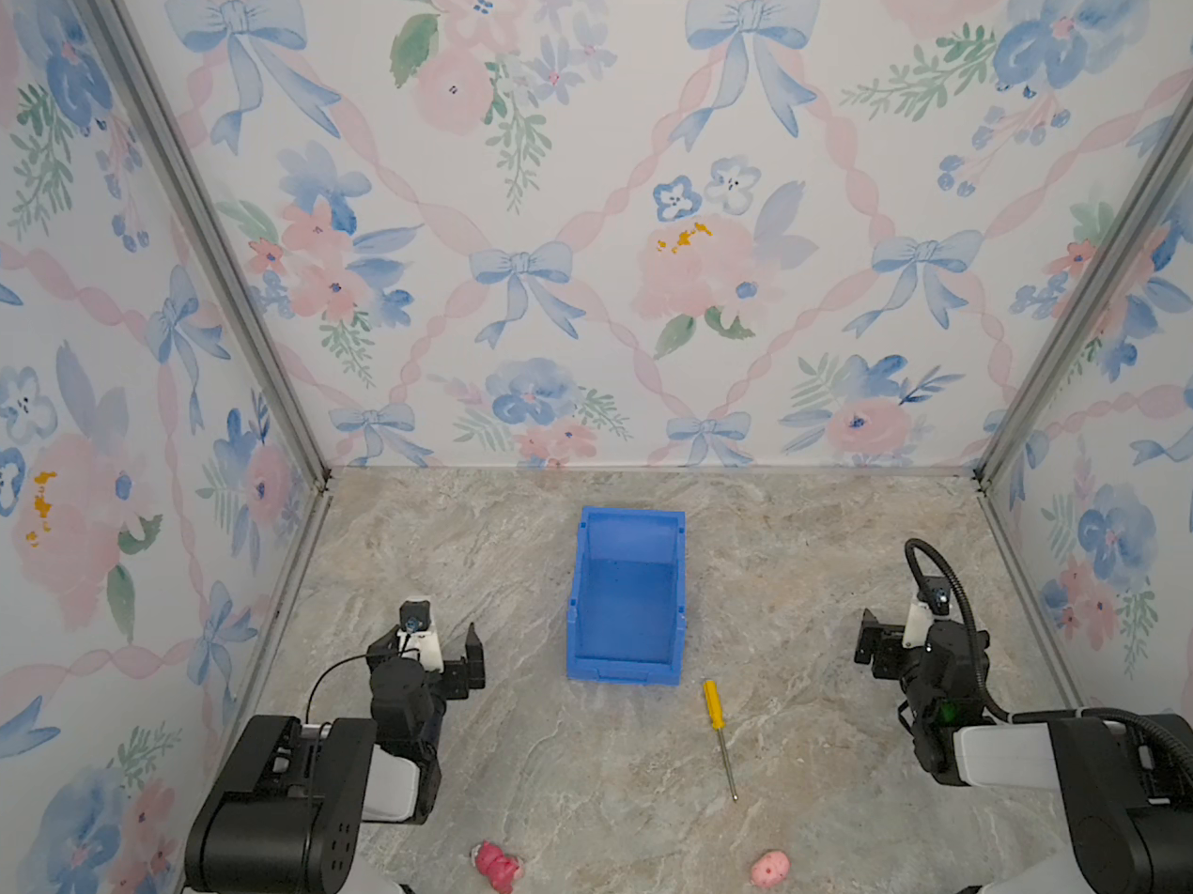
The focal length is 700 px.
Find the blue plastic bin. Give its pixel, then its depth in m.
(629, 595), 1.072 m
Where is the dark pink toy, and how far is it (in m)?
(503, 870), 0.790 m
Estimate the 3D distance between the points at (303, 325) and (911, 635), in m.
0.942
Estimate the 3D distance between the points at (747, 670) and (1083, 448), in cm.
59.3
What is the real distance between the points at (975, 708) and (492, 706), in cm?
58.8
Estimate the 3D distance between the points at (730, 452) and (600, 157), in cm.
53.4
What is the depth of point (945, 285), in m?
0.991
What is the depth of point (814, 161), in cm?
86.6
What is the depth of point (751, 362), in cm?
109.9
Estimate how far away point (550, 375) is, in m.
1.109
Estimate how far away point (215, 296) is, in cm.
95.4
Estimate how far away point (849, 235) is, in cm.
93.8
